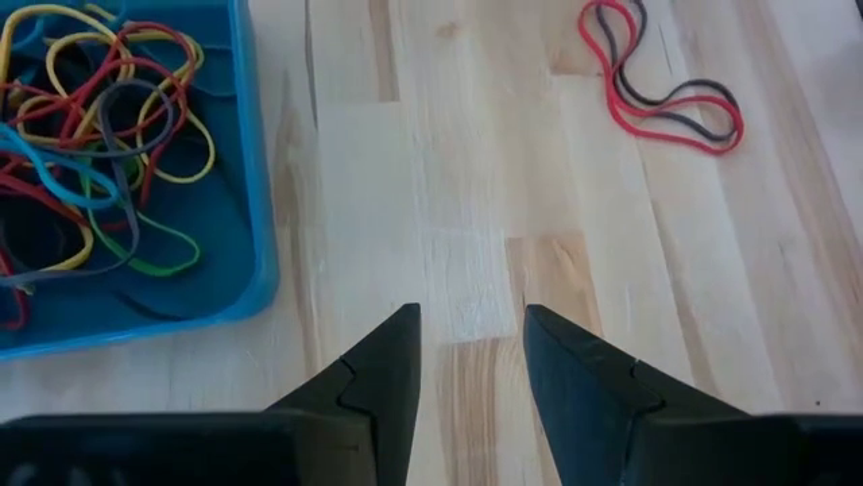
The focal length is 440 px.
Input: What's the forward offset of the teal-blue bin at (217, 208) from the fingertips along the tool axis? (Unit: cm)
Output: around 10.2cm
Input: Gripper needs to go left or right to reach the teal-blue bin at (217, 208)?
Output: left
